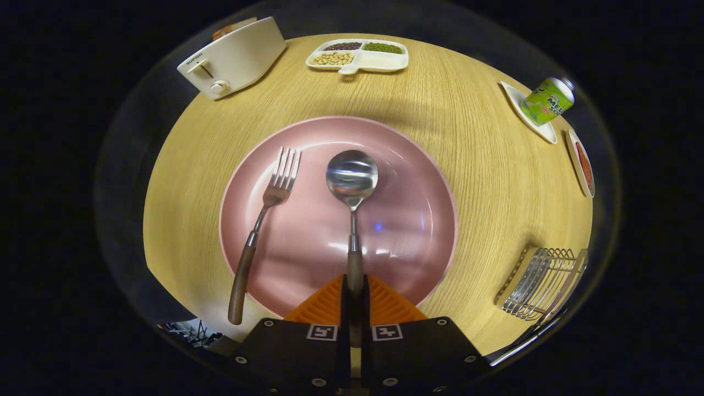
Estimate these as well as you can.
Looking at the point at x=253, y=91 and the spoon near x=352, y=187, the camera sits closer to the spoon near x=352, y=187.
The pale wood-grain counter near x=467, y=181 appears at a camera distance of 163mm.
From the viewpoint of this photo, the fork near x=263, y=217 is 152mm away.
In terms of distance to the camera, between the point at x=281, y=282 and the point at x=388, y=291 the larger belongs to the point at x=281, y=282.
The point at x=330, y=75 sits 194mm from the camera.
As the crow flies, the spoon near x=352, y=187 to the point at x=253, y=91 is 260mm.
